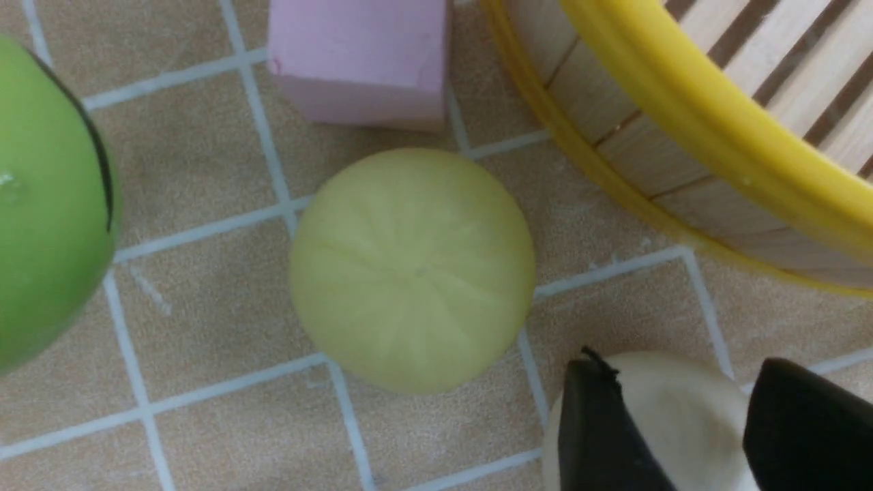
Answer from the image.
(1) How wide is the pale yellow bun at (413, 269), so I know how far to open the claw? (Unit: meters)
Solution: 0.054 meters
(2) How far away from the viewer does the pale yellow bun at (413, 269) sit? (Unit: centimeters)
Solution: 12.5 centimeters
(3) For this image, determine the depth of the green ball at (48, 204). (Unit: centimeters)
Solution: 11.0 centimeters
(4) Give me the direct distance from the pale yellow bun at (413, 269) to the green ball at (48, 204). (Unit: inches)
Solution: 2.6 inches
